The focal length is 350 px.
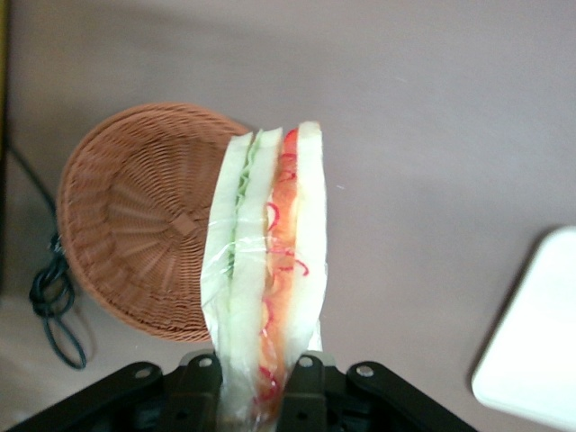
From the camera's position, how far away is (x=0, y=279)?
0.514 metres

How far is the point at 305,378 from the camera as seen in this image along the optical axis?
0.107 m

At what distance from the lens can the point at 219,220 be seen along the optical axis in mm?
156

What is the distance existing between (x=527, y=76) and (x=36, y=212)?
641 mm

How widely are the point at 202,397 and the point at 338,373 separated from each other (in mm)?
48

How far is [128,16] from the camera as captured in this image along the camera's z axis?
40.6cm

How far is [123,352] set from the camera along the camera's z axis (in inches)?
20.83

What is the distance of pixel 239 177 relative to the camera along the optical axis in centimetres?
16.9

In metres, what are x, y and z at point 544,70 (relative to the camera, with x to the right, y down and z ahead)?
(0.280, -0.165, 0.383)

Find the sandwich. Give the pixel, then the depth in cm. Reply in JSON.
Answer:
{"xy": [270, 279], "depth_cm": 13.8}

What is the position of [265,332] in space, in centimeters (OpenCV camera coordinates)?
(-0.9, 4.1, 12.9)

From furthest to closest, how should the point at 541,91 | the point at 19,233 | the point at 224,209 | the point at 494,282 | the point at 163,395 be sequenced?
the point at 19,233
the point at 494,282
the point at 541,91
the point at 224,209
the point at 163,395

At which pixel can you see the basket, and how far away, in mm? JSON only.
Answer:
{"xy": [135, 225], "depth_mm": 457}

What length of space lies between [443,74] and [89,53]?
419mm

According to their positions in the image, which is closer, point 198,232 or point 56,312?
point 198,232

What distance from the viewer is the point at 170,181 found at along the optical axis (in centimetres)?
43.9

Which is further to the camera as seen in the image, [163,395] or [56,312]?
[56,312]

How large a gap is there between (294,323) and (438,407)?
5.5 centimetres

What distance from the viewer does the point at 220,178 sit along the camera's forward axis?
0.171 m
